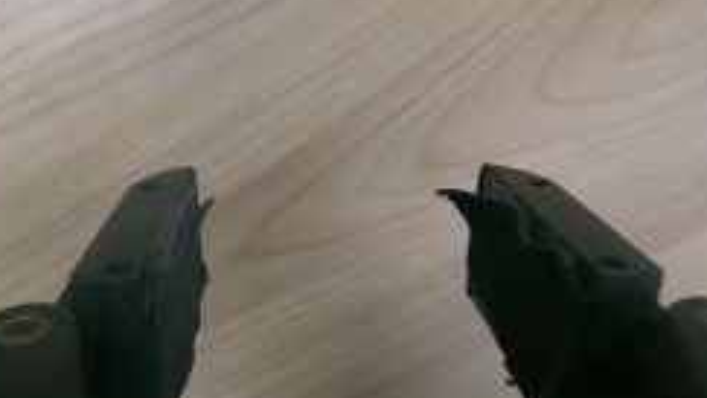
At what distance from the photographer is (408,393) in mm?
147

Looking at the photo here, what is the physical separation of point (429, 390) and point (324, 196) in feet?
0.17

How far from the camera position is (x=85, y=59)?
0.13 m

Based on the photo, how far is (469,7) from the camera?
0.14 metres

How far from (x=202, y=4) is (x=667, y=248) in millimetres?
120

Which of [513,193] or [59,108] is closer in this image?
[513,193]

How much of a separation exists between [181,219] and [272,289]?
52 mm

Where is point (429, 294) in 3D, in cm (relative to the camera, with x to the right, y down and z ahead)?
(1.7, 2.2, 14.7)

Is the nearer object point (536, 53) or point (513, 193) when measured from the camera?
point (513, 193)

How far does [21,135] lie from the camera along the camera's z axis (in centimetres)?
13.3

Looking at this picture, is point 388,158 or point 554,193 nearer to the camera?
point 554,193

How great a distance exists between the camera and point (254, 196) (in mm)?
141

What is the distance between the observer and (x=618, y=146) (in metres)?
0.15

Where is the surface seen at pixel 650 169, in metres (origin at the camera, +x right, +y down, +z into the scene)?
(0.068, -0.006, 0.152)

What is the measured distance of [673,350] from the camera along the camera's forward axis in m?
0.07

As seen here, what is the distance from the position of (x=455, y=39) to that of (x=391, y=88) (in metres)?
0.02

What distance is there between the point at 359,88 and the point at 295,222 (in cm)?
3.3

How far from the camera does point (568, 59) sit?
0.15 metres

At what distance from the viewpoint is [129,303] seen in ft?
0.24

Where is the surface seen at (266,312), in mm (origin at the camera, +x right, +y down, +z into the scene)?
(-20, 26, 142)
